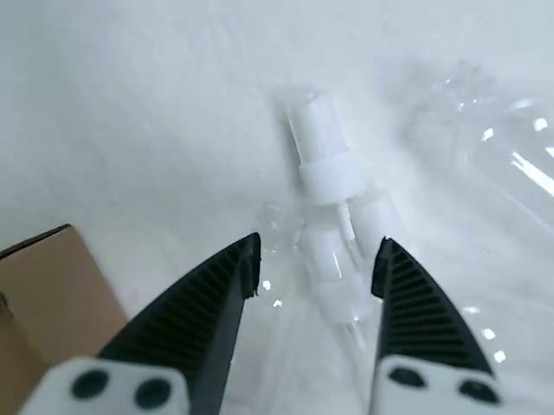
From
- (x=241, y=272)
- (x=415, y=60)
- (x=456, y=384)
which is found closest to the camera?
(x=456, y=384)

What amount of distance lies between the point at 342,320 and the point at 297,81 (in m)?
0.11

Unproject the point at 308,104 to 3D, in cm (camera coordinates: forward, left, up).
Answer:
(16.4, -1.0, 4.4)

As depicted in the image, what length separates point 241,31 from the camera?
0.555 feet

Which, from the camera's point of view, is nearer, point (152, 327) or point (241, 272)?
point (152, 327)

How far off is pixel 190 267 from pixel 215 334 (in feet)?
0.33

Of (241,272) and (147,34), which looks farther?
(147,34)

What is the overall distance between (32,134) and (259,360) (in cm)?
15.3

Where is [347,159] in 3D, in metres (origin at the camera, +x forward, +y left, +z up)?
(0.165, -0.027, 0.021)

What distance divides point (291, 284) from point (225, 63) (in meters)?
0.10

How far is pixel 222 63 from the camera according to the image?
172mm

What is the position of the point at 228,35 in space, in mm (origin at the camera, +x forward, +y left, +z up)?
(170, 25, 75)

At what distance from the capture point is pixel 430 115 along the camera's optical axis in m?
0.17

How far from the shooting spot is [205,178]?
18.2 centimetres

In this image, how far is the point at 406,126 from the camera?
0.554ft

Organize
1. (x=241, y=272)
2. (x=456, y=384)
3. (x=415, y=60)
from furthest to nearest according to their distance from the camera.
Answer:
(x=415, y=60) > (x=241, y=272) > (x=456, y=384)

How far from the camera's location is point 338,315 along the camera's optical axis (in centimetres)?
17.7

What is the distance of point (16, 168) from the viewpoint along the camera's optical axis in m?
0.19

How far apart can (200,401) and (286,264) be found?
0.11m

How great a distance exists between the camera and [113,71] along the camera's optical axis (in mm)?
177

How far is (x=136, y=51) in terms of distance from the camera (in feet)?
0.57

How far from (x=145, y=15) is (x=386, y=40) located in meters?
0.10
